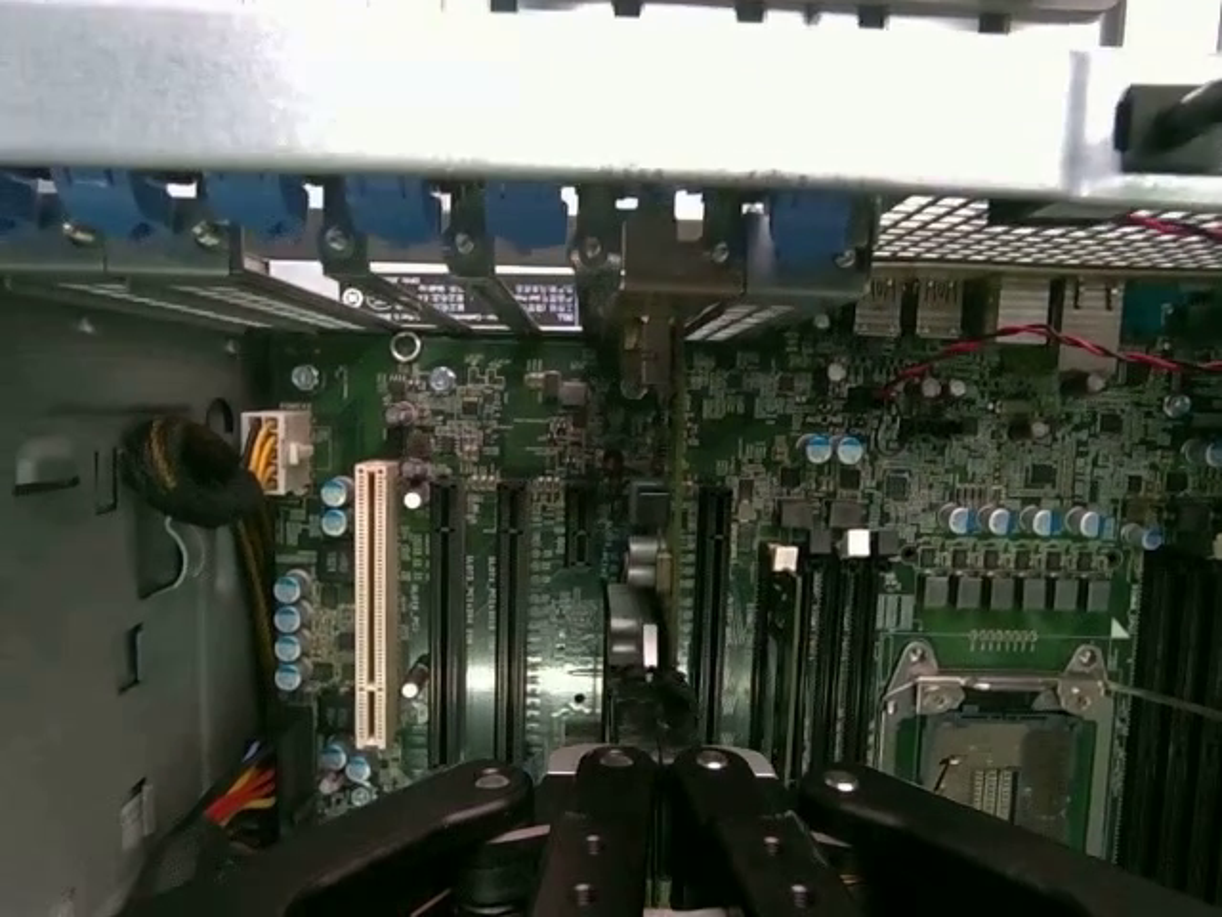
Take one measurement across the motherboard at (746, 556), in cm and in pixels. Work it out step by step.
Physical size ≈ 27.3 cm
Opposite edges: (277, 533), (1139, 576)
Size in pixels = √((1139 − 277)² + (576 − 533)²) = 863 px
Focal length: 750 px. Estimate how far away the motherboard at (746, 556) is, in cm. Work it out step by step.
Depth = focal length × physical size / size in pixels = 750 × 27.3 / 863 = 23.7 cm
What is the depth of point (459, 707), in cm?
23.5
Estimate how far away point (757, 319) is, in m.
0.161
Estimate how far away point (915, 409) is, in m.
0.231
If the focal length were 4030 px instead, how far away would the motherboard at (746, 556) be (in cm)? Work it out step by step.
Depth = focal length × physical size / size in pixels = 4030 × 27.3 / 863 = 127.5 cm
